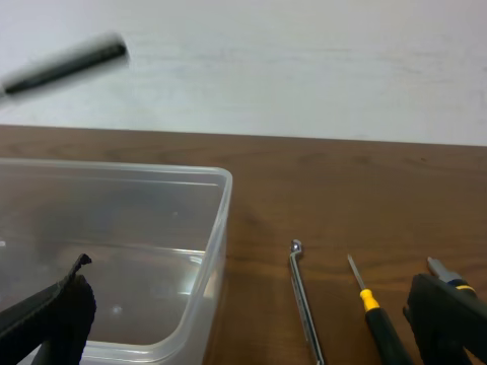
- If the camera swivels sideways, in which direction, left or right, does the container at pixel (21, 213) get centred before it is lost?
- left
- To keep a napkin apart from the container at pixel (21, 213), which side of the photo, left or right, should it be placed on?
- right
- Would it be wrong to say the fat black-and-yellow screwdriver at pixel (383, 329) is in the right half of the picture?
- no
